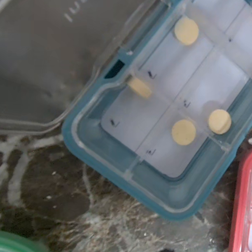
Question: How far does the point at (245, 77) lie from the point of view of this shot (meters)? A rough figure will do.
Answer: It's 0.13 m away.

Question: how far away is the point at (102, 240) from the camera in this shot
In meters, please. A rough figure will do.
Answer: Roughly 0.15 m from the viewpoint.

Question: please estimate depth for the point at (140, 17)
In meters, please. A rough figure will do.
Answer: 0.13 m, roughly.

Question: farther from camera: the point at (55, 246) or the point at (117, 75)?
Answer: The point at (55, 246) is further.

Question: Estimate depth: the point at (135, 230). In meters, please. A rough figure will do.
Answer: The depth is 0.14 m.

Question: Checking: how far is the point at (24, 164) from my camera right now (meters)? A rough figure will do.
Answer: Somewhere near 0.15 m.

